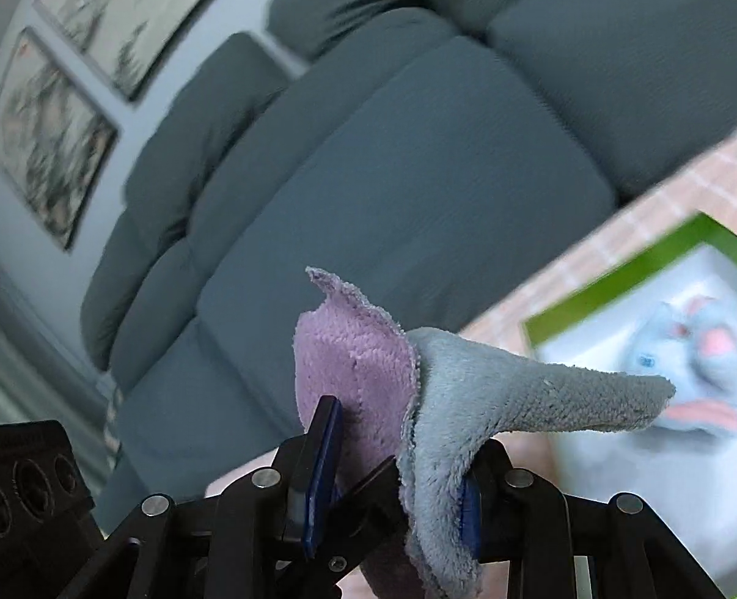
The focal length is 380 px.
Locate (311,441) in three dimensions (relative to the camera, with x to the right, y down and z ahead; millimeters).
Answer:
(-16, 38, 97)

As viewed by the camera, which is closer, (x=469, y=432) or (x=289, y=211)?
(x=469, y=432)

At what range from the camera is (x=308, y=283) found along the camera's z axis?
555 mm

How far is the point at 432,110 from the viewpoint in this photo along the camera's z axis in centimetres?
44.6

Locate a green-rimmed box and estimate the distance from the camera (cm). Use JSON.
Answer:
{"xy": [638, 269], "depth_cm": 26.4}

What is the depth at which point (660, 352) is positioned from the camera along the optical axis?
189 mm

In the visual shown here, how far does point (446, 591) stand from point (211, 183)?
80.4 centimetres

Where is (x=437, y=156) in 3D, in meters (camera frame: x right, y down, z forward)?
(0.086, -0.184, 0.455)

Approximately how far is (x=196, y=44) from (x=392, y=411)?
1.04 m

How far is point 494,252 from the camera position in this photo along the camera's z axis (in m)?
0.47

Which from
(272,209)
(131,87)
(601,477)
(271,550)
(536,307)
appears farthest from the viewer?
(131,87)

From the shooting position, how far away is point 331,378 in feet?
0.42

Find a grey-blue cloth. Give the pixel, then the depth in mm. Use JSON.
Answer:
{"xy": [520, 393], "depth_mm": 99}

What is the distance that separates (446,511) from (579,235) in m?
0.47

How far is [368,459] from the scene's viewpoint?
11.1 cm

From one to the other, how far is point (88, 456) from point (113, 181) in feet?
3.58

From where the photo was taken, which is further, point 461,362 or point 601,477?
point 601,477

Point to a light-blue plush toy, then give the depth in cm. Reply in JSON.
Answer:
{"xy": [691, 374], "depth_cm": 16.4}

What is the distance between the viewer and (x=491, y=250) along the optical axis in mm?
470

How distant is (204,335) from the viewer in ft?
2.27
